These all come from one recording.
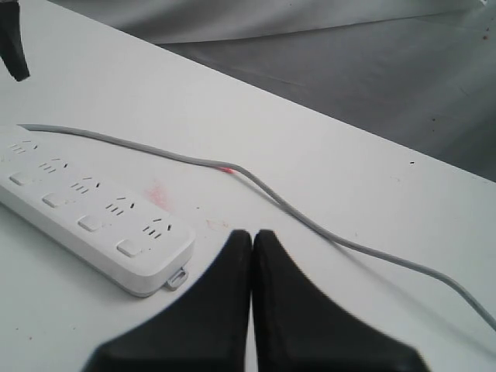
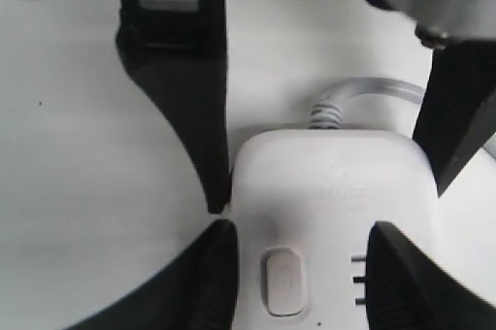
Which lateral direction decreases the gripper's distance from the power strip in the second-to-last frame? left
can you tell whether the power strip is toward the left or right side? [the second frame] right
